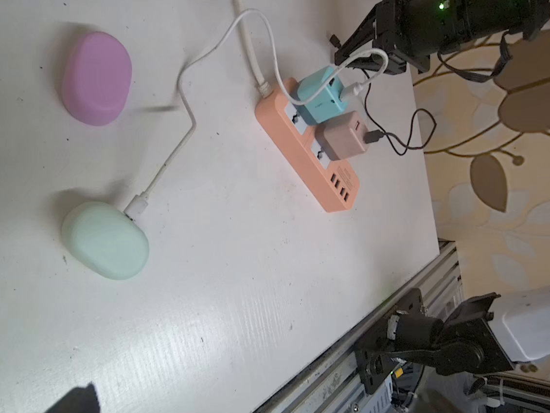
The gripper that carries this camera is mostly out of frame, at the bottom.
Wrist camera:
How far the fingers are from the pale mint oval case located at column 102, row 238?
~0.164 m.
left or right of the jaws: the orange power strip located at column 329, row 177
Right.
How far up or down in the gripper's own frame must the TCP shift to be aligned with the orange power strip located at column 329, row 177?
Down by 0.041 m.
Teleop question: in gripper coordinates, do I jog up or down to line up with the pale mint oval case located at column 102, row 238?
Down.
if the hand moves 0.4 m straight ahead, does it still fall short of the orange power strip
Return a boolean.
False
